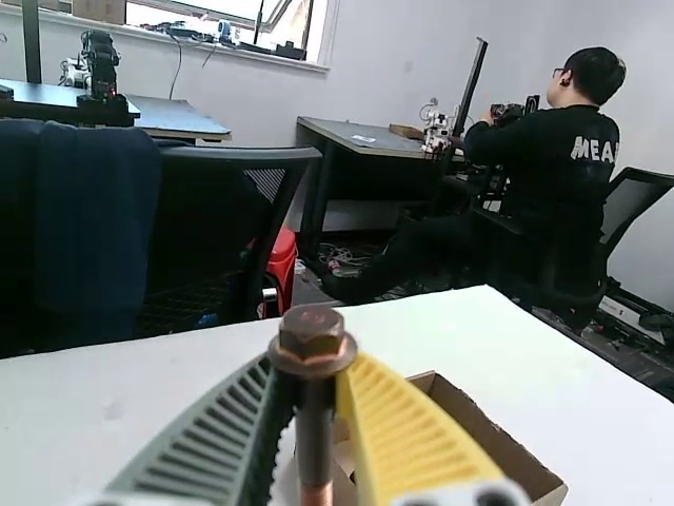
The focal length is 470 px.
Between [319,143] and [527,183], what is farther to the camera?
[319,143]

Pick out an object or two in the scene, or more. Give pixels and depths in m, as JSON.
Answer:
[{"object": "bolt", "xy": [313, 349], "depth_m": 0.111}]

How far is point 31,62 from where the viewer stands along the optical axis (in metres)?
1.178

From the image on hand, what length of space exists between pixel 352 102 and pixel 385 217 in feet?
1.860

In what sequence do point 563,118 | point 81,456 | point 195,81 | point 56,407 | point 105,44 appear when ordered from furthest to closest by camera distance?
point 195,81
point 563,118
point 105,44
point 56,407
point 81,456

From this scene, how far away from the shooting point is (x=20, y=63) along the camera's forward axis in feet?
4.830

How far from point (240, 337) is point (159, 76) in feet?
4.994

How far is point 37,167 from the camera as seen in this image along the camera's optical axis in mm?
448

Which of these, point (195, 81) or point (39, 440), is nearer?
point (39, 440)

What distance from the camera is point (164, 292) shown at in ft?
2.280

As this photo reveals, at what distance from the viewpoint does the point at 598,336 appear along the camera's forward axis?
206.4cm

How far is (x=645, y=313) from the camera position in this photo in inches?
79.09

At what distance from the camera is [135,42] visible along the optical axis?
1661 millimetres

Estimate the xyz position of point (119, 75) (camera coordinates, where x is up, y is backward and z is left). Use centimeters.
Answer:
(63.0, -168.0, 77.3)

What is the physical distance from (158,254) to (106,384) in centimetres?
22.9

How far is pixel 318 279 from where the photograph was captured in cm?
201.7

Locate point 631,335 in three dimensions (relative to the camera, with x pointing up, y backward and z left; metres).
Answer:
(-0.347, -2.041, -1.250)

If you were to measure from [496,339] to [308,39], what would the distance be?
1.715 m
